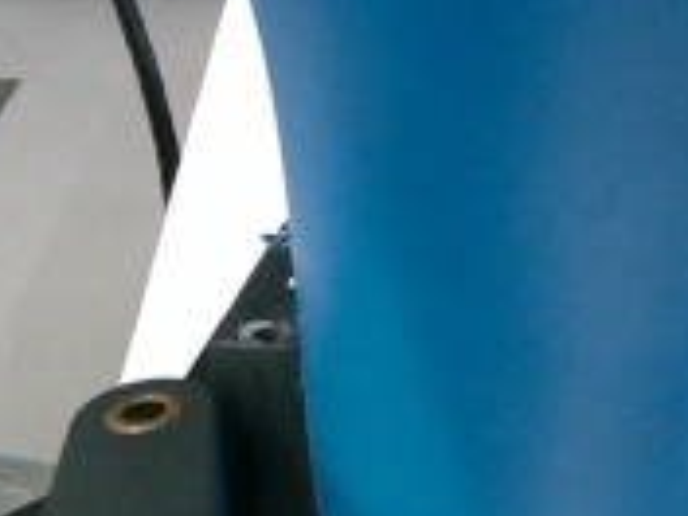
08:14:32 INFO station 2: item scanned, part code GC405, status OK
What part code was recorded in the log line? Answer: The recorded part code was GC405.
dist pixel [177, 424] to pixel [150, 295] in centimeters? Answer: 23.1
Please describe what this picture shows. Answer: A smooth blue surface fills the right side, next to dark gripper parts with a brass-coloured ring, with a bright white area and a grey surface behind them.
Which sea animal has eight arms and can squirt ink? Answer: An octopus
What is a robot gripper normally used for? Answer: Grasping and holding objects
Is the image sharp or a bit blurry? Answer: A bit blurry
